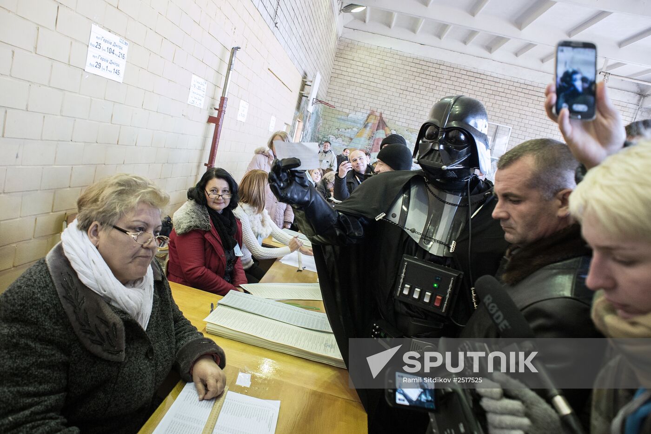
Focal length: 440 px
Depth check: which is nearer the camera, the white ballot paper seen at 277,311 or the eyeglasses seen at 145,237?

The eyeglasses.

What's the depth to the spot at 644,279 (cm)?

~56.5 cm.

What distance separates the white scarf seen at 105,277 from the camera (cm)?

~90.9 cm.

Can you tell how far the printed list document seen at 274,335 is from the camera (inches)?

~49.7 in.

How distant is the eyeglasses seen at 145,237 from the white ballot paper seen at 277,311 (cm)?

~54.9 cm.

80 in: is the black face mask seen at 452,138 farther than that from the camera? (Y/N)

N.

